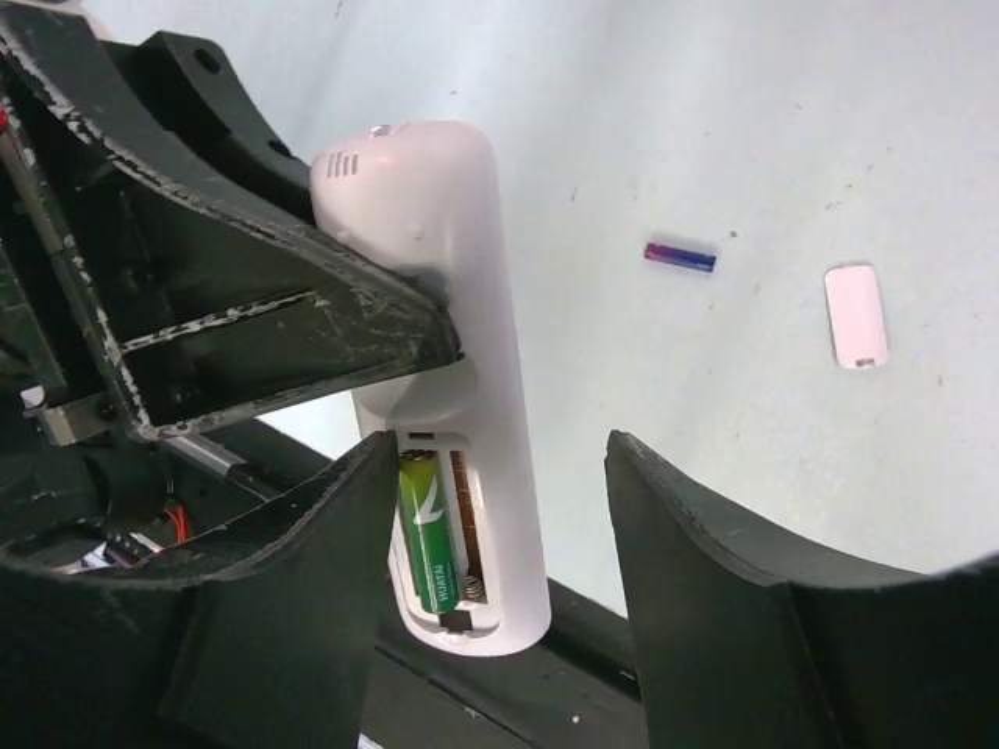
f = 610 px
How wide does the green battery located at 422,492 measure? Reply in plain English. The real width of the green battery located at 422,492 is roughly 1.1 cm.
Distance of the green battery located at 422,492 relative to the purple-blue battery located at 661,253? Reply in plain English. The green battery located at 422,492 lies at a distance from the purple-blue battery located at 661,253 of about 28.2 cm.
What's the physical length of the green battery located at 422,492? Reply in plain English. The maximum extent of the green battery located at 422,492 is roughly 4.4 cm.
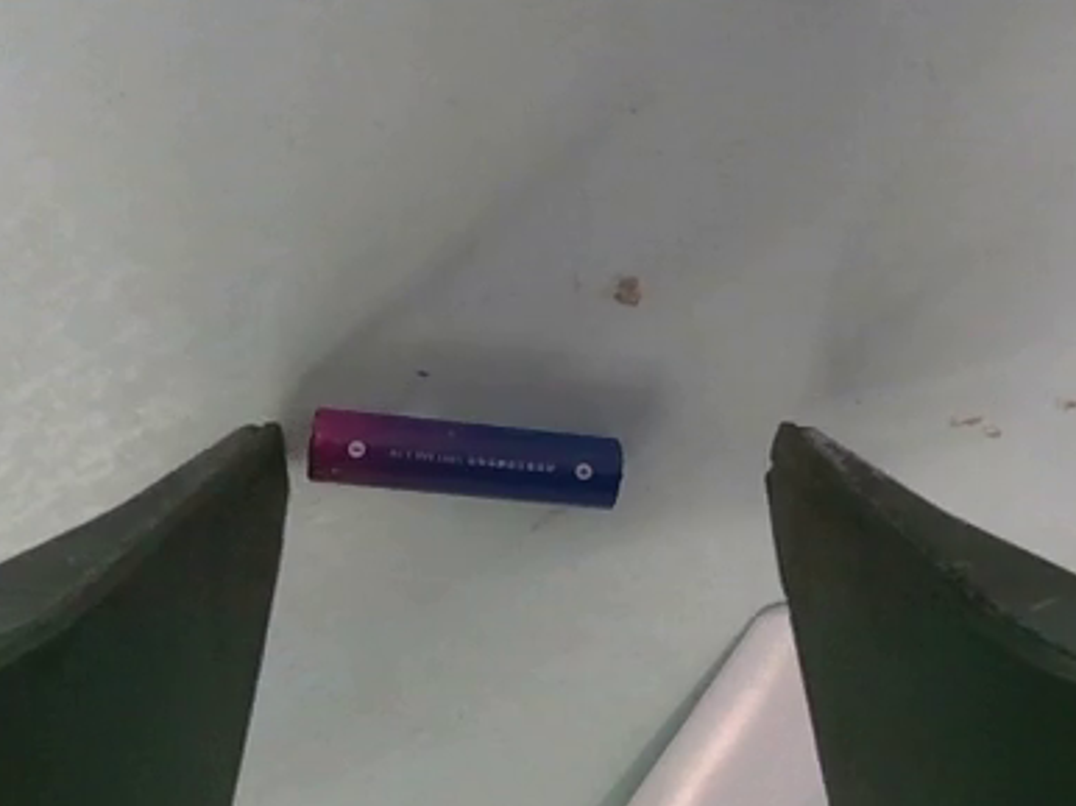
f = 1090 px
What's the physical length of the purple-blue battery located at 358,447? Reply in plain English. The maximum extent of the purple-blue battery located at 358,447 is roughly 4.3 cm.
